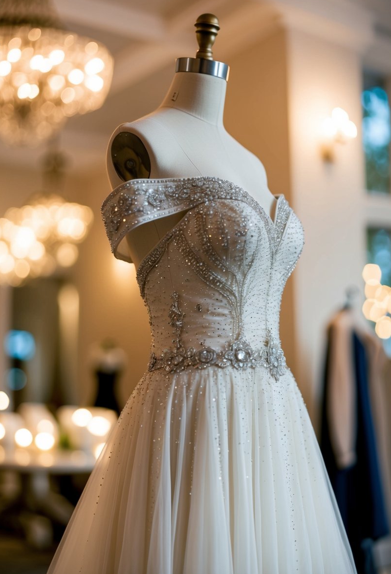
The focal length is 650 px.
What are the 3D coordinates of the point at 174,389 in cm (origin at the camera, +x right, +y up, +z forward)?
(-5, -22, 143)

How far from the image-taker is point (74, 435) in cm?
448

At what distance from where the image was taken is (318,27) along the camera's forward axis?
13.0 feet

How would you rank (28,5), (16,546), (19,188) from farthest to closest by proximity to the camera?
(19,188) > (16,546) > (28,5)

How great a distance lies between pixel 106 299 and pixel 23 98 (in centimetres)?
322

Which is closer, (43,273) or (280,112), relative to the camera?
(280,112)

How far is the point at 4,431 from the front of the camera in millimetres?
4730

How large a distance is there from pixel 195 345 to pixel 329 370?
2236 mm

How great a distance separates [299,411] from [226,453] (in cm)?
27

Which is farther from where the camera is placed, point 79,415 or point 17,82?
point 79,415

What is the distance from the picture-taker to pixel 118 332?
6.19 m

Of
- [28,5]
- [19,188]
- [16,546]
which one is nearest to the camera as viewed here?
[28,5]

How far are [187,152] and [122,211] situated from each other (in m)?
0.23

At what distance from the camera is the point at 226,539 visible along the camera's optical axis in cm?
130

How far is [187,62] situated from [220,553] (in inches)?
45.3

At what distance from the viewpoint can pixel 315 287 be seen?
3833 millimetres

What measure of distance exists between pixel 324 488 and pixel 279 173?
8.49 ft

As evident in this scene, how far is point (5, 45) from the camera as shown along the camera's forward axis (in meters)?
3.17

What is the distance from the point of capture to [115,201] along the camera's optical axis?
146cm

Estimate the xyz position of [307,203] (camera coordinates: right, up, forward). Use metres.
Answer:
(0.66, 0.49, 3.80)

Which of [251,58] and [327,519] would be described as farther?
[251,58]

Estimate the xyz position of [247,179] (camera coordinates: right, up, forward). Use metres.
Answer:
(0.13, 0.27, 1.65)

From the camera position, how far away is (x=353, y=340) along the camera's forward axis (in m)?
3.55
